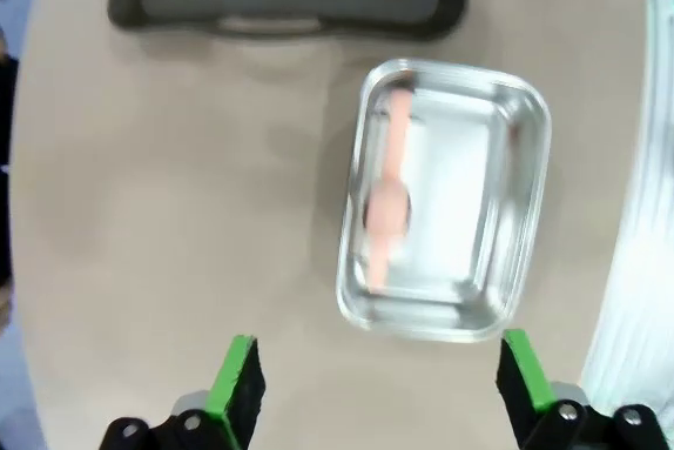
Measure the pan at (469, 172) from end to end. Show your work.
Physical span ≈ 18.7 cm
Endpoints: (424, 338), (462, 65)
Apparent span = √((462 - 424)² + (338 - 65)²) = 276 px
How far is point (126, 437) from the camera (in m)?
0.084
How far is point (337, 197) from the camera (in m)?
0.331
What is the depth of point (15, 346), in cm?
127.0
